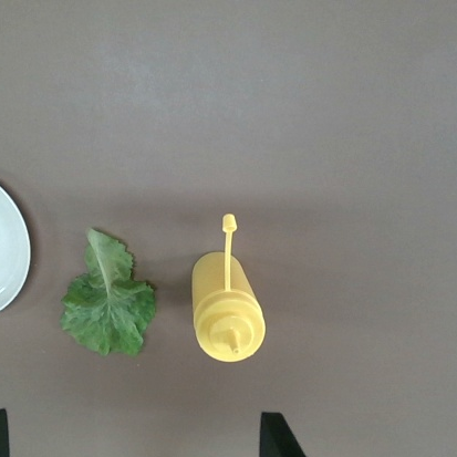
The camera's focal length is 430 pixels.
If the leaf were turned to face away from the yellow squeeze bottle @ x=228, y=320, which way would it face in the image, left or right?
left

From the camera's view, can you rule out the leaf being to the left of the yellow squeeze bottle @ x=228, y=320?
no

